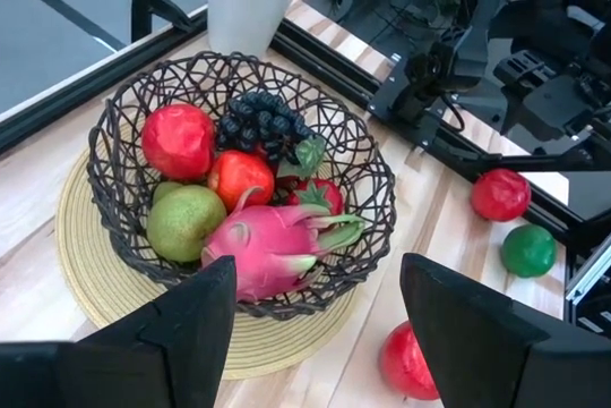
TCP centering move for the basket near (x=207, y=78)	11 centimeters to the left; 5 centimeters up
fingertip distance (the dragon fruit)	22 centimeters
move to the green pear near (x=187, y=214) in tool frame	10 centimeters to the left; 7 centimeters down; 23 centimeters forward
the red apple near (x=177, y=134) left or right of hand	left
